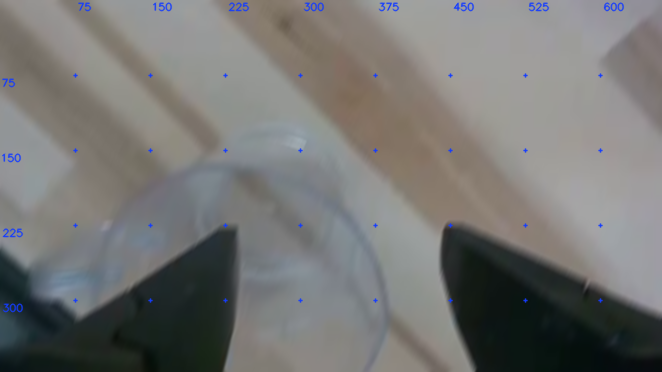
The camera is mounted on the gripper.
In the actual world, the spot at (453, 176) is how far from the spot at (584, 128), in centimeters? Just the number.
5.3
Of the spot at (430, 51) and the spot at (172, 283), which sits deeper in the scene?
spot at (430, 51)
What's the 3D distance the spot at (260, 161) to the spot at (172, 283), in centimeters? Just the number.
12.4
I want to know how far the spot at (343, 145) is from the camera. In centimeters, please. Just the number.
19.6
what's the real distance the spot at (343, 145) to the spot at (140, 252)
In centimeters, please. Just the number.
9.7
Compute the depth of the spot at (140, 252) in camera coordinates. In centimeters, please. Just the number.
20.6
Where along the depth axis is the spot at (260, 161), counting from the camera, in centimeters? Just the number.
19.7
